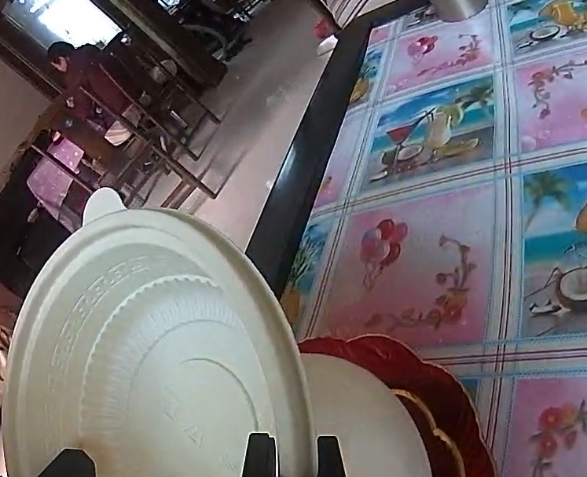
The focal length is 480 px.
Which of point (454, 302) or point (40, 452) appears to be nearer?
point (40, 452)

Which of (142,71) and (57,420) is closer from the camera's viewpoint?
(57,420)

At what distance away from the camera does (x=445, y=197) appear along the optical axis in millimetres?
342

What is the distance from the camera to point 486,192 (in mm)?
319

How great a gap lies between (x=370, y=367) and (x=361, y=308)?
8.3 centimetres

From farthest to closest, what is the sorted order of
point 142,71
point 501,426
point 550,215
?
point 142,71 > point 550,215 > point 501,426

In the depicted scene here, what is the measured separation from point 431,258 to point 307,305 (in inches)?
4.04

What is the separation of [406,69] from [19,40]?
17.015 feet

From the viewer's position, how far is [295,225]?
44.2 cm

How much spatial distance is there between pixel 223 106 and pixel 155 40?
104.4cm

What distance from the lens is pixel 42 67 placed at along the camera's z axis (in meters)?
4.43

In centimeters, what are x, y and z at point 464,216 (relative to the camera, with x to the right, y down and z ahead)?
(11.7, -1.8, 31.9)

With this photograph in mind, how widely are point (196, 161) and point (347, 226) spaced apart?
290.2 centimetres

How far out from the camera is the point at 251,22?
517.5 cm

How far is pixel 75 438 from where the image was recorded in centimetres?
17.4

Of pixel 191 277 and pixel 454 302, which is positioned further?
pixel 454 302

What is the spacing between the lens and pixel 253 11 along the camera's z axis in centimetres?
533.1

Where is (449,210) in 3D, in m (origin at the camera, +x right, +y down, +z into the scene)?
(0.110, -0.022, 0.331)

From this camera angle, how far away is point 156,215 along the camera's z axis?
140mm

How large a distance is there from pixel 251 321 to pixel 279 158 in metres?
2.30

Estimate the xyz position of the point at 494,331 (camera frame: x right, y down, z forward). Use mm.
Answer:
(112, 49, 250)

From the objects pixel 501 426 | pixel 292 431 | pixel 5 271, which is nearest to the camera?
pixel 292 431

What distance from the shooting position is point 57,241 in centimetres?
380.1
